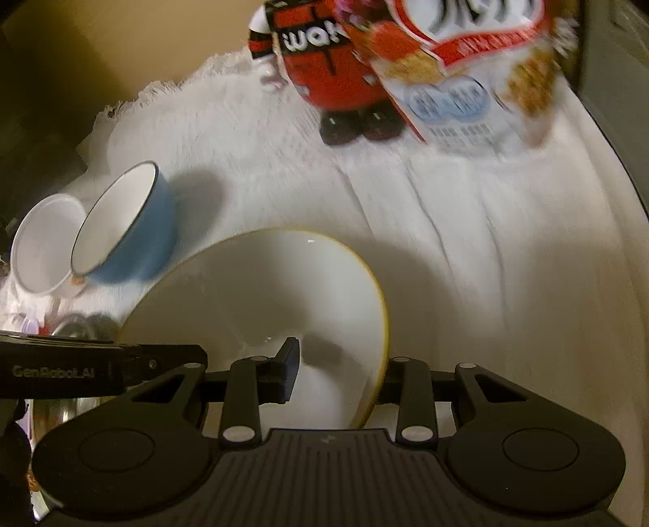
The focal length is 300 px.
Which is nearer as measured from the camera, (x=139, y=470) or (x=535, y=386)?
(x=139, y=470)

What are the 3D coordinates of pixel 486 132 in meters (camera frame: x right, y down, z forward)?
(0.119, -0.105, 0.191)

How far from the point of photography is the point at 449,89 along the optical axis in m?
0.171

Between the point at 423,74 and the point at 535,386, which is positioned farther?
the point at 423,74

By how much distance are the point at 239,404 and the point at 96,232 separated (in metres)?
0.335

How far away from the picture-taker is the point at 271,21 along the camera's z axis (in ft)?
0.587

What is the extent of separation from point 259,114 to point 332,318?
0.280m

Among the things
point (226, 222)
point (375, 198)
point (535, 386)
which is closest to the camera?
point (535, 386)

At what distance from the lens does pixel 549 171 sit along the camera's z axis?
188 mm

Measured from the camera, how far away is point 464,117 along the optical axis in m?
0.185

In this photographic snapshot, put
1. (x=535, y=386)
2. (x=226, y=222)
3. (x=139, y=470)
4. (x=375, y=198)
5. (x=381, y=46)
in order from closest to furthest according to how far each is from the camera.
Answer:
(x=139, y=470)
(x=535, y=386)
(x=381, y=46)
(x=375, y=198)
(x=226, y=222)

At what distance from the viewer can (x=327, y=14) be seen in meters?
0.158

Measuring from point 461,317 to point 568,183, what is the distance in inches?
5.75

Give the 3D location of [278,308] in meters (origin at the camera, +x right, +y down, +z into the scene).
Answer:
(-0.028, 0.020, 0.160)

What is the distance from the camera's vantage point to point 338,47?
0.179m

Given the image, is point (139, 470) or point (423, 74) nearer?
point (139, 470)

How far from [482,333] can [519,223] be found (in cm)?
8.4

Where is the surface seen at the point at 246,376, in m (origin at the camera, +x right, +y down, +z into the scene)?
(-0.025, 0.031, 0.084)

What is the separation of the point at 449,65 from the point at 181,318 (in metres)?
0.233

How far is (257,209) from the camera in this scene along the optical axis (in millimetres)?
271

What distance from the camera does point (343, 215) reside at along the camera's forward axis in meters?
0.235

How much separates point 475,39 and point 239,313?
0.235 metres

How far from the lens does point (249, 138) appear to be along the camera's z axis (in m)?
0.317
